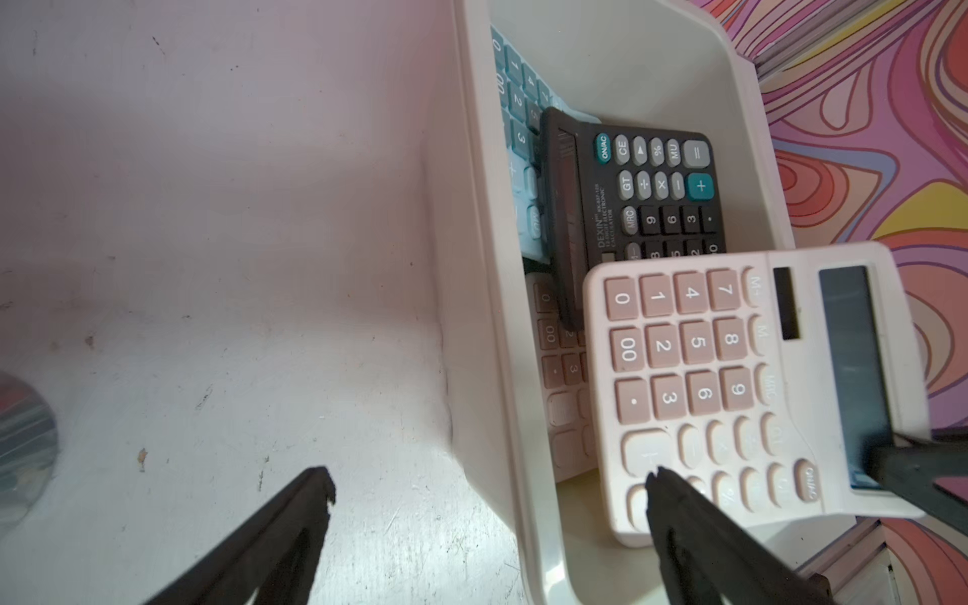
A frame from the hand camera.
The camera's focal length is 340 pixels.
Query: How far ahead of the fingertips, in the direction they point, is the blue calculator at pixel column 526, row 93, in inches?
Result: 6.6
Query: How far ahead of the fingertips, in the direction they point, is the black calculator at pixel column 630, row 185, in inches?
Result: 6.3
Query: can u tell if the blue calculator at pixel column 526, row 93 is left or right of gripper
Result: right
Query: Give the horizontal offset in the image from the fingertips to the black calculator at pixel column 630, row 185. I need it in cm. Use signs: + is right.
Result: +9.3
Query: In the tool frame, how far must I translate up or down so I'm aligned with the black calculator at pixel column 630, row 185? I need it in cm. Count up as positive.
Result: +5.0
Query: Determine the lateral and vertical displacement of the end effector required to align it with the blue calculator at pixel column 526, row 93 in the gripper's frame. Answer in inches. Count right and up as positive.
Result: +1.0, +3.9
